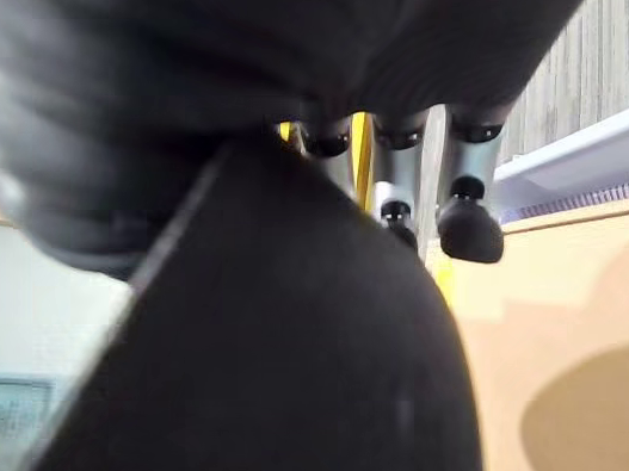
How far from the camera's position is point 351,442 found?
0.224ft

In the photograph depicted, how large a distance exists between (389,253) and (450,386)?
1.43 inches

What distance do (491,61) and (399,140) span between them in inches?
1.62

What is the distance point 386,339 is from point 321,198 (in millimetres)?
34

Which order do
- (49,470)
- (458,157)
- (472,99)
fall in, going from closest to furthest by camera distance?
(49,470)
(472,99)
(458,157)

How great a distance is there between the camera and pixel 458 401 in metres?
0.092

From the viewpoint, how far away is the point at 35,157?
2.40 inches

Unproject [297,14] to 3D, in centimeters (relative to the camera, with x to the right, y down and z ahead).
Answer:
(-0.2, -3.1, 5.3)

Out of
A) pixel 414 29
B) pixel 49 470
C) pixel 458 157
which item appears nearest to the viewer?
pixel 49 470

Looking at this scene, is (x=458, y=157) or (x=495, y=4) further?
(x=458, y=157)

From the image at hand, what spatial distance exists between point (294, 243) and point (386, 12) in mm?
42

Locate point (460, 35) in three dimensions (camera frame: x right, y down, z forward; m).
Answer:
(0.026, -0.036, 0.069)

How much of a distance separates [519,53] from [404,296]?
0.056m

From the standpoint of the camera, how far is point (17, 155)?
0.061m

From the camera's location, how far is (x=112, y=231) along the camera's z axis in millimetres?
70

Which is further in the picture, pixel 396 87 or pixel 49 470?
pixel 396 87

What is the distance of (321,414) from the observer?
0.218ft

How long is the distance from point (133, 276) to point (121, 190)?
22 mm

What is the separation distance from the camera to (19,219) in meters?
0.071

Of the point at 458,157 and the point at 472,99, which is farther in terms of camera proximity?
the point at 458,157

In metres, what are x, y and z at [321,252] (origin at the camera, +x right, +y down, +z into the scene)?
(0.001, 0.004, 0.078)

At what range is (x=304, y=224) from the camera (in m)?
0.077

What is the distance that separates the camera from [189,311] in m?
0.059
